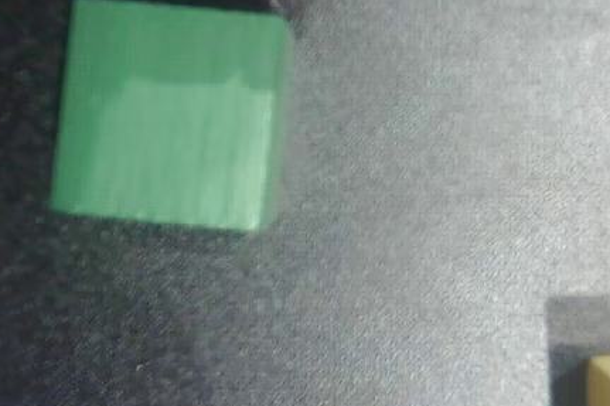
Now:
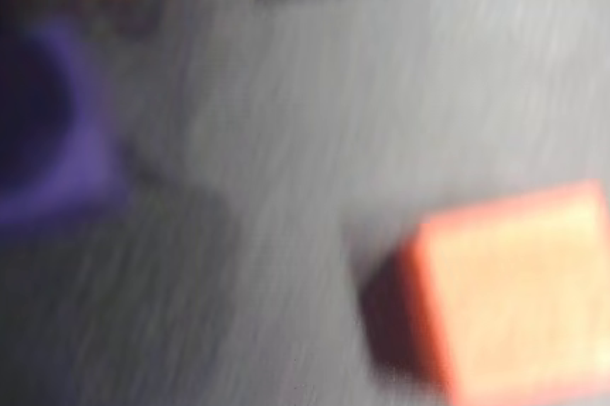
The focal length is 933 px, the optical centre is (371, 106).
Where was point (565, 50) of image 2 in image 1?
out of view
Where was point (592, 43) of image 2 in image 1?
out of view
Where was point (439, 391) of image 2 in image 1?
out of view
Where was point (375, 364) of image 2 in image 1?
out of view
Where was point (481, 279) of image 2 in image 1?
out of view
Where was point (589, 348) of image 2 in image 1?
out of view
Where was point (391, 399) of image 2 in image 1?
out of view
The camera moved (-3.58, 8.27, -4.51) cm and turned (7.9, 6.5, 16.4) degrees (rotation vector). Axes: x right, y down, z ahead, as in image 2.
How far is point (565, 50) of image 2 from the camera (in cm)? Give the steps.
In image 1: out of view, so can't triangulate
Depth by eye ~ 19.1 cm
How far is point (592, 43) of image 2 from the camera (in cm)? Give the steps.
In image 1: out of view, so can't triangulate
Depth by eye ~ 19.1 cm
